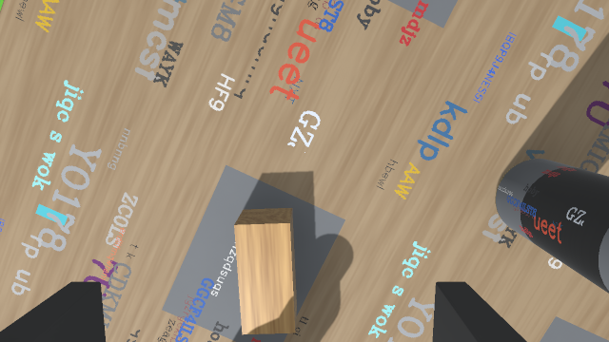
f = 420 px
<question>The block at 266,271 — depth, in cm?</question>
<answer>26.6cm.</answer>
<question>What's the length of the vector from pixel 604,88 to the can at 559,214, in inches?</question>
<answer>4.7in.</answer>
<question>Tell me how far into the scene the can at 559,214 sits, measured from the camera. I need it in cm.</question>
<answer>21.5cm.</answer>
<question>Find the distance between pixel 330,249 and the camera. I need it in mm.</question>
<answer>300mm.</answer>
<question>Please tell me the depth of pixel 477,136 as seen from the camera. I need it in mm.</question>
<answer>284mm.</answer>
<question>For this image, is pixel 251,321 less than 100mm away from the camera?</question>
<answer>No.</answer>
